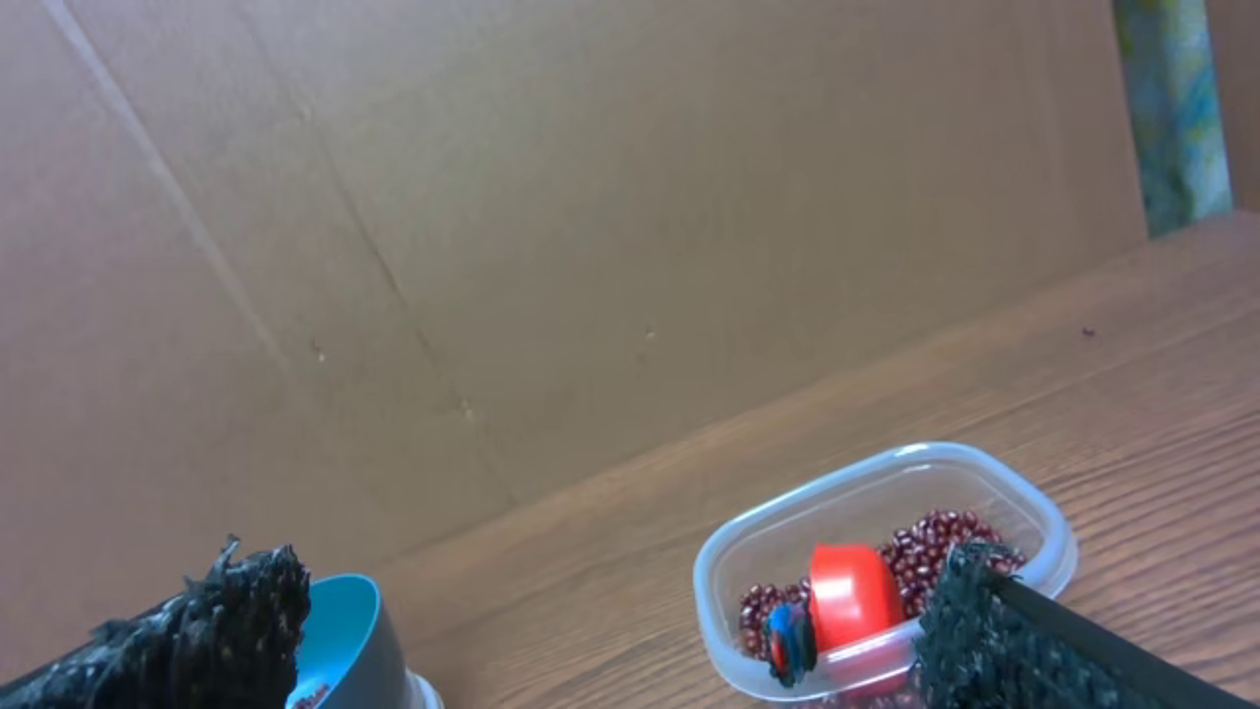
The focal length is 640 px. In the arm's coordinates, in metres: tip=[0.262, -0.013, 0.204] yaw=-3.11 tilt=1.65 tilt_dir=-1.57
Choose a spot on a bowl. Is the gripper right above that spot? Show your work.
Bowl: pixel (869, 499)
Spot straight below the gripper: below the image
Offset right in the image ≈ 0.067 m
Offset up in the image ≈ 0.219 m
Image right, in the arm's axes = (cos(yaw), sin(yaw)) = (cos(-3.11), sin(-3.11)) = (-1.000, -0.032)
Image up, in the arm's axes = (-sin(yaw), cos(yaw)) = (0.032, -1.000)
Move = offset right × image right + offset up × image up = 0.067 × (-1.000, -0.032) + 0.219 × (0.032, -1.000) = (-0.060, -0.221) m
Goal = tip + move = (0.262, -0.013) + (-0.060, -0.221) = (0.202, -0.234) m
Length of the move = √((-0.060)² + (-0.221)²) = 0.229 m
Lined up (within 0.02 m)? 0.229 ≥ 0.02, so no
